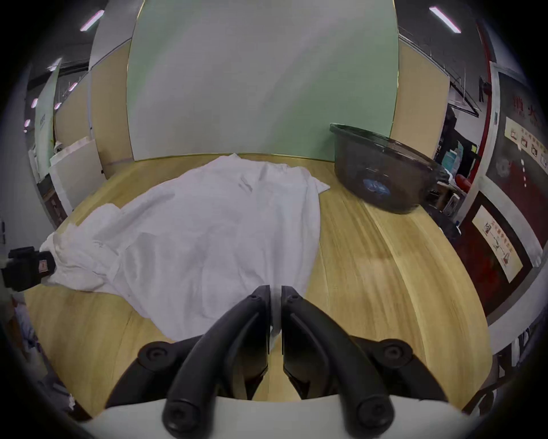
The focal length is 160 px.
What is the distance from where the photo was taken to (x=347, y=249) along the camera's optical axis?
246 millimetres

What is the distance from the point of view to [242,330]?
0.207 ft

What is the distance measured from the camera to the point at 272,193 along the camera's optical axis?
0.32 metres

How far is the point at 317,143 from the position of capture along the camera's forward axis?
54.9 centimetres

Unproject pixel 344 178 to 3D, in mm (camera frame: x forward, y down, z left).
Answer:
(402, -111, -190)

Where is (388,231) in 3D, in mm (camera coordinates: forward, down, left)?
(285, 26, -239)

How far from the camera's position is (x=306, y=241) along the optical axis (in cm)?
23.9

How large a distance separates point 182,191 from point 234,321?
1.107ft

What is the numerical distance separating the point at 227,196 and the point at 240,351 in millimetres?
286

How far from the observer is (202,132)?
1.707ft

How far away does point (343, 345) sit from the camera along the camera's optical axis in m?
0.05

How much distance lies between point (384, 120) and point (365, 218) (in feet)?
1.56

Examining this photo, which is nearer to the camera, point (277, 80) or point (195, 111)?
point (277, 80)

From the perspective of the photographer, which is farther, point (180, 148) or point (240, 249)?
point (180, 148)

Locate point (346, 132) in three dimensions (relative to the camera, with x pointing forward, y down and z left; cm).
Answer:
(30.6, -19.4, -16.2)

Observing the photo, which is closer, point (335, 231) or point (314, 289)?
point (314, 289)

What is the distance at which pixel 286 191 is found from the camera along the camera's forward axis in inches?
12.99

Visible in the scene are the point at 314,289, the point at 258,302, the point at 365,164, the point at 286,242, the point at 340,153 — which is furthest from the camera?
the point at 340,153

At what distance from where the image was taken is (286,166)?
430 millimetres

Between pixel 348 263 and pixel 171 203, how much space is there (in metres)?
0.35

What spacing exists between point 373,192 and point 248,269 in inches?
13.12

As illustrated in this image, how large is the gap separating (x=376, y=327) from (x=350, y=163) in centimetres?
34.7

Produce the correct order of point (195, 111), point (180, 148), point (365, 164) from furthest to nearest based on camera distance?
1. point (180, 148)
2. point (195, 111)
3. point (365, 164)
